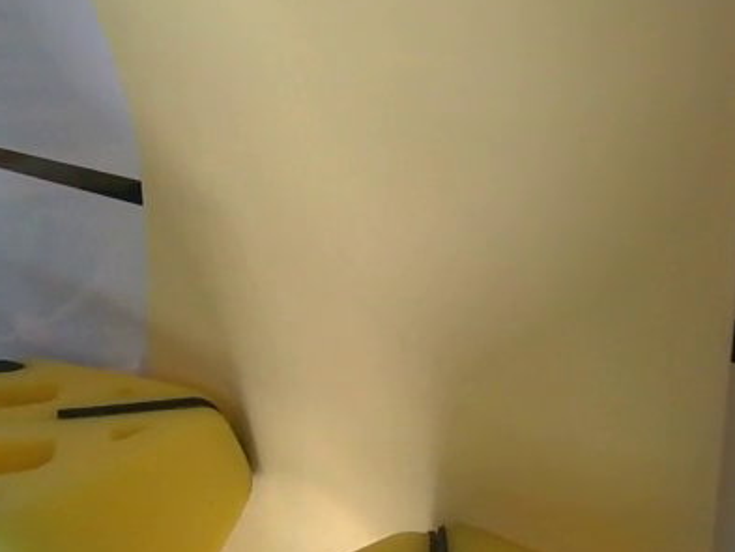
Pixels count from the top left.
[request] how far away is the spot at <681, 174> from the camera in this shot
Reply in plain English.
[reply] It's roughly 0.064m from the lens.
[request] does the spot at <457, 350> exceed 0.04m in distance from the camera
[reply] Yes
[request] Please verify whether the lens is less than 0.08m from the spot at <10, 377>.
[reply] No
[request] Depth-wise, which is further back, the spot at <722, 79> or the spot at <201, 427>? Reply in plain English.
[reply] That would be the spot at <201, 427>.
